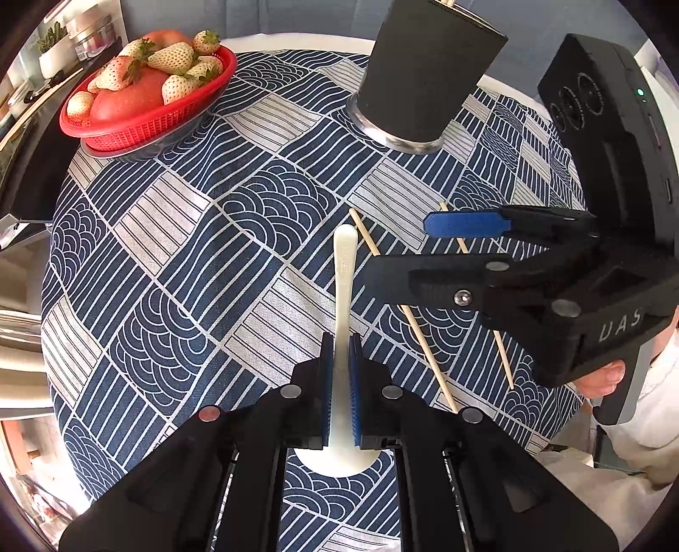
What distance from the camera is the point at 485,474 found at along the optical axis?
4.3 cm

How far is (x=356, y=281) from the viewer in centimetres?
18.9

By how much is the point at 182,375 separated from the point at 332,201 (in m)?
0.173

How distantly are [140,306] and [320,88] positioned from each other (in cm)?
28.7

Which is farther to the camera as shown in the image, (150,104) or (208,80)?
(208,80)

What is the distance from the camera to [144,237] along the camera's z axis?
0.163 metres

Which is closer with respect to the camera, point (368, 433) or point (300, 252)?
point (368, 433)

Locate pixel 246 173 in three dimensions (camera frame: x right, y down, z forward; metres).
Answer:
(-0.076, -0.085, 0.196)

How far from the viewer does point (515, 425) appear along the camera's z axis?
7.14 inches

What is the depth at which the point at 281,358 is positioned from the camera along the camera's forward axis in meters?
0.163

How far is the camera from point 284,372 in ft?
0.528

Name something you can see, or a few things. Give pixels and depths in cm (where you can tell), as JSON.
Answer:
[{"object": "black utensil holder", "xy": [428, 72], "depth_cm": 15.5}, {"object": "white spoon", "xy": [343, 288]}]

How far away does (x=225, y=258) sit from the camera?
0.173 metres

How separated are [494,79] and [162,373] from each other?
0.761m

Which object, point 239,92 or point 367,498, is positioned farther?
point 239,92

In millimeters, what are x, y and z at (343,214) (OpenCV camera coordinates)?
(4, -49, 204)

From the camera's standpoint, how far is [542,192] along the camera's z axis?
295 mm

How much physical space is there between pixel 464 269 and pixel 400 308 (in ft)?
0.396
